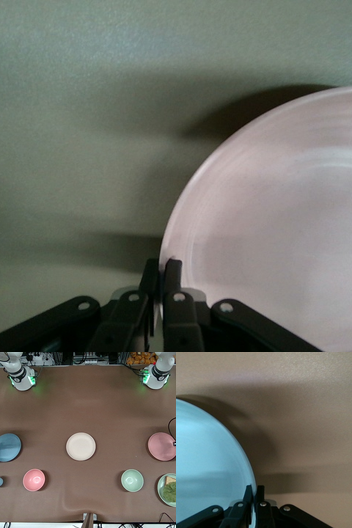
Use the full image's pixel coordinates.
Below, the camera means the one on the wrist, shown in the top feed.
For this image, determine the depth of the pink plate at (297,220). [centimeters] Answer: ~16.1 cm
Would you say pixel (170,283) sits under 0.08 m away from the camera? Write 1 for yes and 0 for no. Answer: 0
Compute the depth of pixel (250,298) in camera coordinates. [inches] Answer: ~7.0 in
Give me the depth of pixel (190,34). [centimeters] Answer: ~13.4 cm
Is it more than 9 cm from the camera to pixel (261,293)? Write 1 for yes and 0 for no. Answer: 1
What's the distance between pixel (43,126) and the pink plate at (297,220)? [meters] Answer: ~0.149 m
